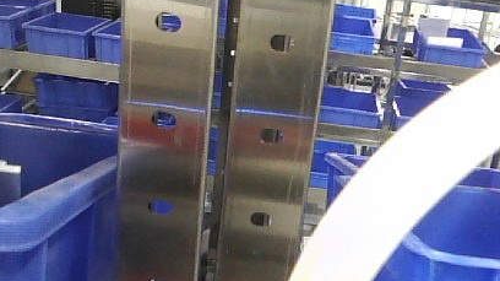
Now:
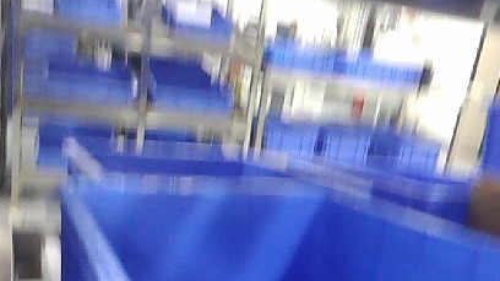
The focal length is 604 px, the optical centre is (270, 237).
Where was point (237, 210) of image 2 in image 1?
[491, 213]
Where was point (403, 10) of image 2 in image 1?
out of view
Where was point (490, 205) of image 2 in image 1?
out of view
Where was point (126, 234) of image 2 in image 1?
hidden
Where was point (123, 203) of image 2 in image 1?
hidden
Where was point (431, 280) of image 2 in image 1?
out of view
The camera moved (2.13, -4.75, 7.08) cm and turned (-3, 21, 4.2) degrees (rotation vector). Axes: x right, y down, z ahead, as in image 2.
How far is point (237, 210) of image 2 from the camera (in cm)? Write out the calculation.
Match in image 1: (491, 213)
Lens distortion: small
Without the rotation = (491, 213) rotated by (3, -21, -4.2) degrees = (258, 176)
Shift in y = 176 - 210 = -34 px
Pixels from centre = 176 - 237 = -61 px
Depth = (focal length × move down - pixels from centre × move ahead) / shift = (604 × (-4.75) - (-61) × 7.08) / (-34) = (-2869 - (-431.88)) / (-34) = -2437.12 / (-34) = 71.7 cm
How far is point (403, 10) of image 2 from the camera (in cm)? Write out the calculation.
Match in image 1: out of view, so can't triangulate
Depth ≈ 113.6 cm
